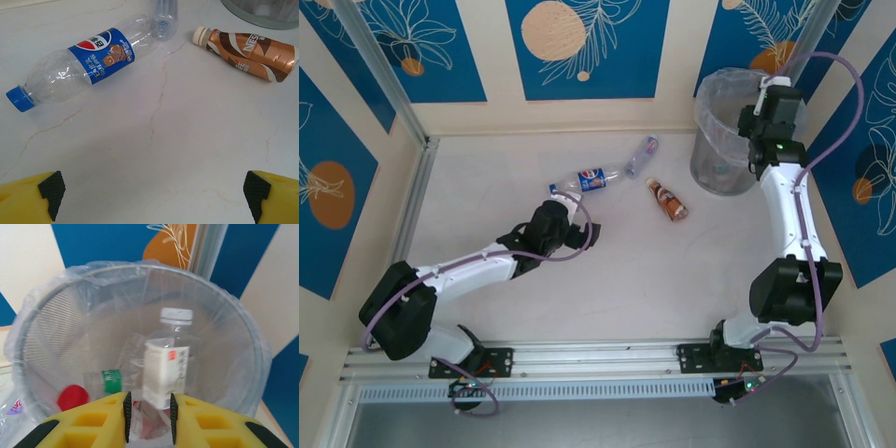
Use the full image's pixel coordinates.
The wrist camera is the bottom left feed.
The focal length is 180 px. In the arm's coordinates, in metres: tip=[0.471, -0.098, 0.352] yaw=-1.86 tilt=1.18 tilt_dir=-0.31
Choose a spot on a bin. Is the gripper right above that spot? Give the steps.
Bin: pixel (47, 308)
Spot straight below the gripper: (146, 430)
Error right in the image: about -0.126 m
Error up in the image: about 0.138 m
Image right, in the arm's axes = (cos(yaw), sin(yaw)) = (cos(-1.86), sin(-1.86)) = (-0.285, -0.958)
Image up, in the arm's axes = (-sin(yaw), cos(yaw)) = (0.958, -0.285)
Move = error right * image right + error up * image up = -0.126 * (-0.285, -0.958) + 0.138 * (0.958, -0.285) = (0.168, 0.081) m
New position = tip + move = (0.471, -0.098) + (0.168, 0.081) = (0.639, -0.017) m
Distance to move = sqrt(0.168^2 + 0.081^2) = 0.187 m
Lined up (within 0.02 m)? 0.187 >= 0.02, so no
